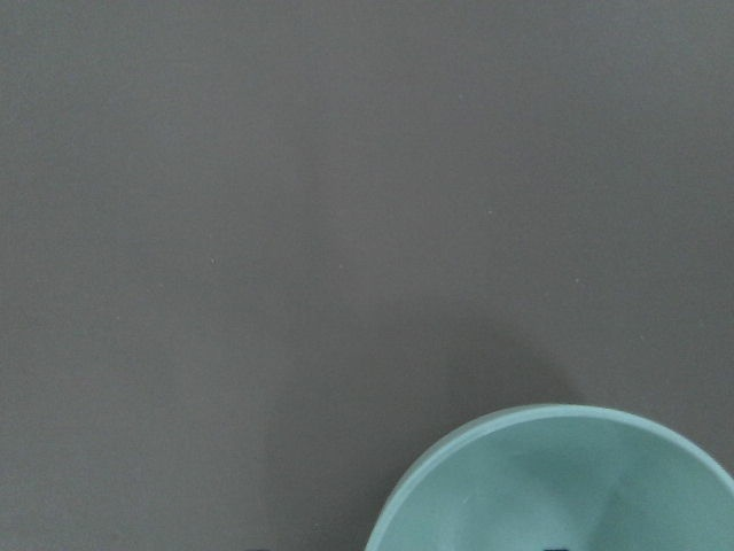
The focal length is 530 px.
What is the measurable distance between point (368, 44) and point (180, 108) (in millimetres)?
82

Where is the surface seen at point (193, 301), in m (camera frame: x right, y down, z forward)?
(-0.071, 0.009, 0.219)

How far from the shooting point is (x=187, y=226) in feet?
0.718

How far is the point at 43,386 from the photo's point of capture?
21.8 centimetres

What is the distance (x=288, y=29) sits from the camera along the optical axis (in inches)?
8.65

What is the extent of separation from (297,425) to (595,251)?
142 millimetres

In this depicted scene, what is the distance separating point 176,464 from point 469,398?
0.405 ft

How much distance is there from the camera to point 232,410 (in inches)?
8.62

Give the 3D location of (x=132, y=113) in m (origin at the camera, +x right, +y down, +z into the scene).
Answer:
(-0.097, -0.068, 0.219)

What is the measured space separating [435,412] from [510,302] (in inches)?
2.17

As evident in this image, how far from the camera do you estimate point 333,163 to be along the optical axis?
0.220 metres

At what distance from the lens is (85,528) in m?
0.218

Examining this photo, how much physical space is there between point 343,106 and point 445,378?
0.392ft

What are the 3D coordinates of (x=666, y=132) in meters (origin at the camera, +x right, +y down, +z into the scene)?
(0.124, -0.061, 0.221)

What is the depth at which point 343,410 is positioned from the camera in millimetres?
219

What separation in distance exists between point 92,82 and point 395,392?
0.178 meters

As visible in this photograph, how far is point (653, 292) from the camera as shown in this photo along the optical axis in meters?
0.221

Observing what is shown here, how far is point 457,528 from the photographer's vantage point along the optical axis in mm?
213
